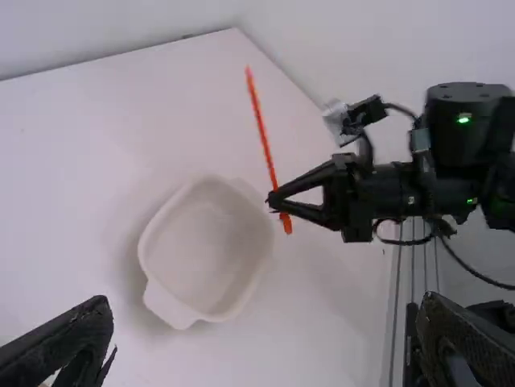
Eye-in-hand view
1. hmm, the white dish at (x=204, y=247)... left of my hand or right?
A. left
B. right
A
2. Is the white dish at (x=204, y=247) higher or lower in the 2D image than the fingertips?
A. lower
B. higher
B
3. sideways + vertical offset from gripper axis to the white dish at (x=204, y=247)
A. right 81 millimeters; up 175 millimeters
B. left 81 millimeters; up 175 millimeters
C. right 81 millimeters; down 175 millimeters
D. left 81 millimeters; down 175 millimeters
D
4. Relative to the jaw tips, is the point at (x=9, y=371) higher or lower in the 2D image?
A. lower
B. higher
A
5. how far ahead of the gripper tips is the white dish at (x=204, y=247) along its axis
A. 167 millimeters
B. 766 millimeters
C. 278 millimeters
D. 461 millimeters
C
